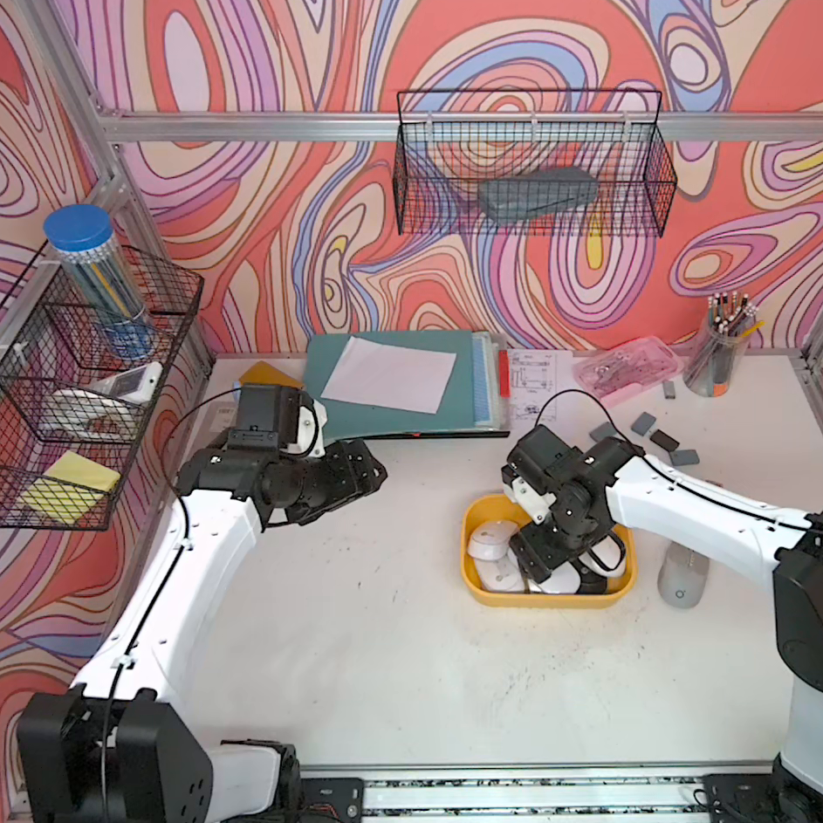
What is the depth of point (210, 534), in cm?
50.9
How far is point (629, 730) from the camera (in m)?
0.823
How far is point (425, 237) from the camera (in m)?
1.078
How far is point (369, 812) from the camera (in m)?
0.761
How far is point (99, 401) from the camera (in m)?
0.709
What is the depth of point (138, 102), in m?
0.894
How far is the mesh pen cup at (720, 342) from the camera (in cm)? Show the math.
Opposite edges: (703, 395), (736, 290)
Real size ≈ 19.4 cm
Size in pixels = sqrt((736 - 703)^2 + (395 - 290)^2) = 110 px
Focal length ≈ 640 px
Depth = focal length * real size / size in pixels = 640 * 19.4 / 110 = 112.9 cm
